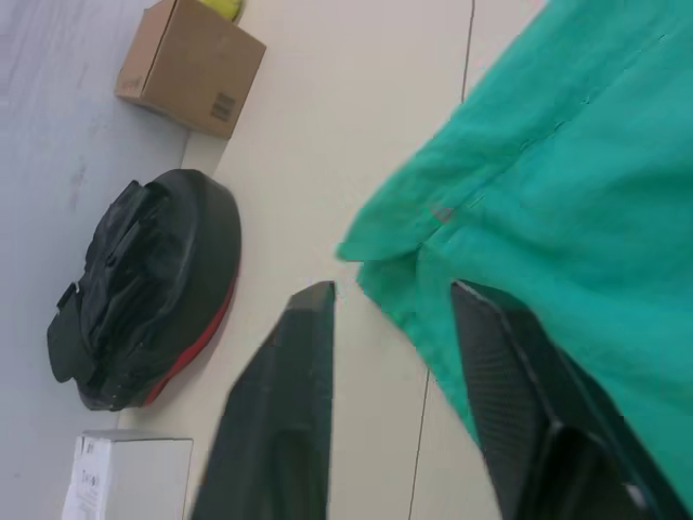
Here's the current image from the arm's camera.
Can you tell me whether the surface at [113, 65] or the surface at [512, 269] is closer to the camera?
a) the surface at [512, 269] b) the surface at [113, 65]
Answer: a)
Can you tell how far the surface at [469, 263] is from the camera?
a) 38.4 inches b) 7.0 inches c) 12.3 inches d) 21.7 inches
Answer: b)
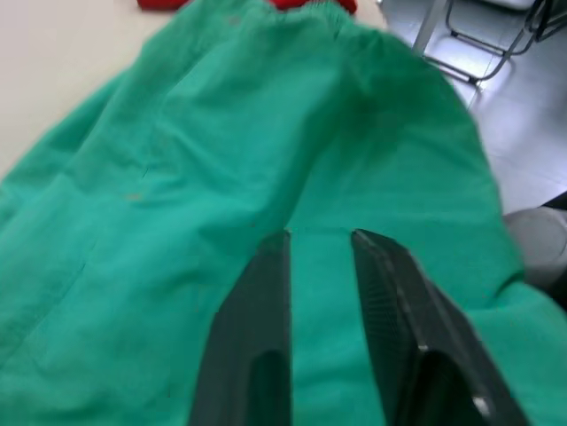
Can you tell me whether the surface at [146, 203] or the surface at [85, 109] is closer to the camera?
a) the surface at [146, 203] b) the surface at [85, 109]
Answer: a)
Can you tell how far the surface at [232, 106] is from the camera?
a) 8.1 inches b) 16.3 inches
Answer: a)
